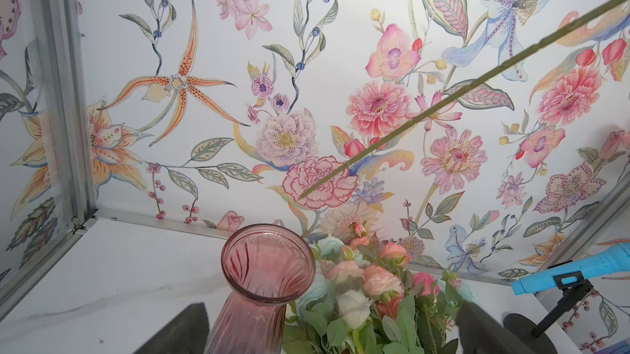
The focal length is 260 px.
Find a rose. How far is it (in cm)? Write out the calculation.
Position in the image: (381, 282)
Edges: (364, 280), (400, 280)
Apparent size = 400 - 364 = 36 px
Actual size ≈ 6.4 cm
Depth = focal length · actual size / apparent size = 260 · 6.4 / 36 = 46.2 cm
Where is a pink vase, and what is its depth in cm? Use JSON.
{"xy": [281, 275], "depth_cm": 29.7}
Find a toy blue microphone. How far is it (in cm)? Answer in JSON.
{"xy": [629, 256], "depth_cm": 46.7}
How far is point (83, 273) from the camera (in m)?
0.402
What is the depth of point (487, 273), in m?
0.776
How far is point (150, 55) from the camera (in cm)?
41.5
